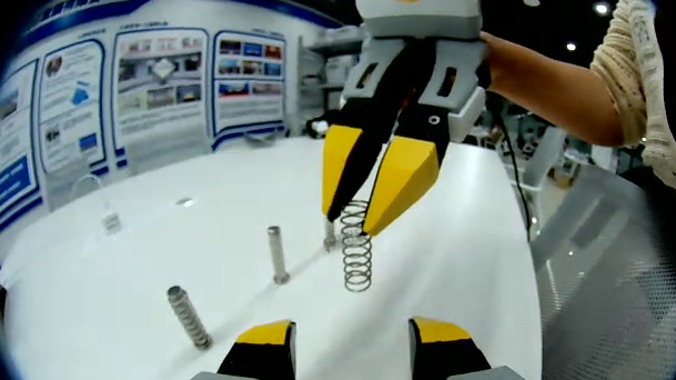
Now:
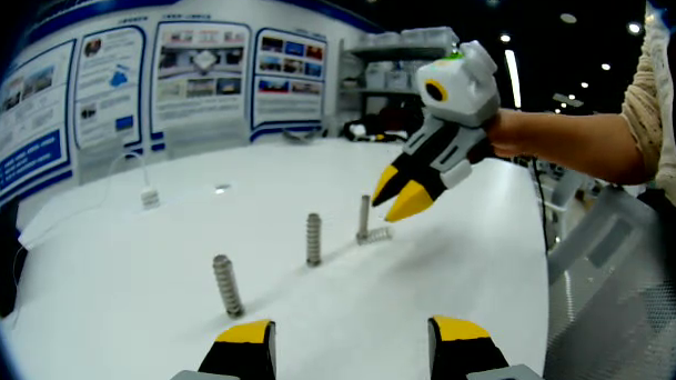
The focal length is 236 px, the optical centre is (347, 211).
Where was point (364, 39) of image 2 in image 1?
[323, 34]
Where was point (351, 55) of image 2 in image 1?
[310, 51]
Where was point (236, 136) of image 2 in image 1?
[199, 144]
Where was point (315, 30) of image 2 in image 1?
[273, 29]
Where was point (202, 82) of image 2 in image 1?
[162, 92]
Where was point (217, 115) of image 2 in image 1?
[178, 124]
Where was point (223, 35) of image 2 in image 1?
[181, 41]
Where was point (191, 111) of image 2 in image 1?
[153, 123]
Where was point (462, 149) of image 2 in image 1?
moved
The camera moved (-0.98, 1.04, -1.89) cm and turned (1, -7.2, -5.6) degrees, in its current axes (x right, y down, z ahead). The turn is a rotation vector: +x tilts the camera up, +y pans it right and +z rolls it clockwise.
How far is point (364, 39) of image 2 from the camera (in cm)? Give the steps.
Same point in image 1: (323, 34)
Lens distortion: too large to triangulate
Depth: about 248.6 cm
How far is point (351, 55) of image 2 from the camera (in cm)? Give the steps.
Same point in image 1: (310, 51)
Lens distortion: too large to triangulate
Depth: about 270.0 cm
